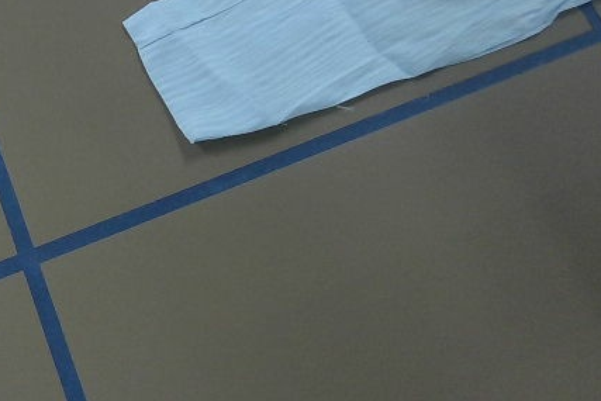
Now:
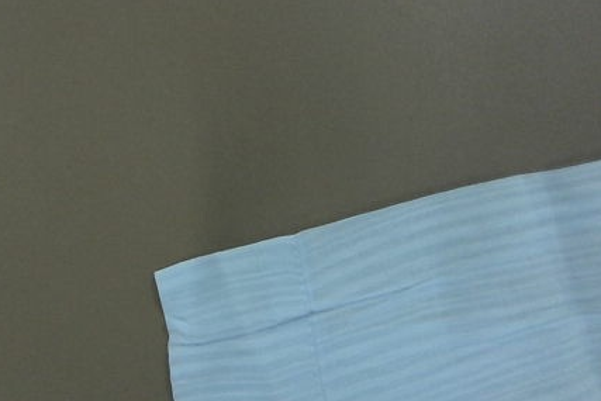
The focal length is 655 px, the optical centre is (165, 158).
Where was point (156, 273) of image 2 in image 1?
[123, 22]
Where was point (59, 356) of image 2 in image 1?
[86, 68]
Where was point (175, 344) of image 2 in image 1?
[140, 48]
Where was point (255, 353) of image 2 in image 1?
[181, 41]
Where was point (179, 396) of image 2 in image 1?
[150, 70]
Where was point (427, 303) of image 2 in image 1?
[258, 1]
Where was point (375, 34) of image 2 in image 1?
out of view
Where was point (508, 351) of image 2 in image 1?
[302, 11]
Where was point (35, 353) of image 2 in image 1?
[73, 70]
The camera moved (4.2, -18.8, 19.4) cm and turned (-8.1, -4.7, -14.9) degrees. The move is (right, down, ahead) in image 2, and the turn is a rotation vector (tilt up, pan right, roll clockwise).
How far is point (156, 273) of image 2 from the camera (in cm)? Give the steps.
Same point in image 1: (123, 22)
Lens distortion: small
With the camera's turn undone = (123, 22) rotated by (8.1, 4.7, 14.9) degrees = (226, -77)
Disparity in y = -77 - 273 = -350 px
Pixels from centre = -77 - 158 = -235 px
Depth = (focal length * move down - pixels from centre * move ahead) / disparity = (655 * (-18.8) - (-235) * 19.4) / (-350) = (-12314 - (-4559)) / (-350) = -7755 / (-350) = 22.2 cm
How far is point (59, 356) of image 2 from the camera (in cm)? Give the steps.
Same point in image 1: (86, 68)
Lens distortion: small
With the camera's turn undone = (86, 68) rotated by (8.1, 4.7, 14.9) degrees = (177, -38)
Disparity in y = -38 - 356 = -394 px
Pixels from centre = -38 - 158 = -196 px
Depth = (focal length * move down - pixels from centre * move ahead) / disparity = (655 * (-18.8) - (-196) * 19.4) / (-394) = (-12314 - (-3802.4)) / (-394) = -8511.6 / (-394) = 21.6 cm
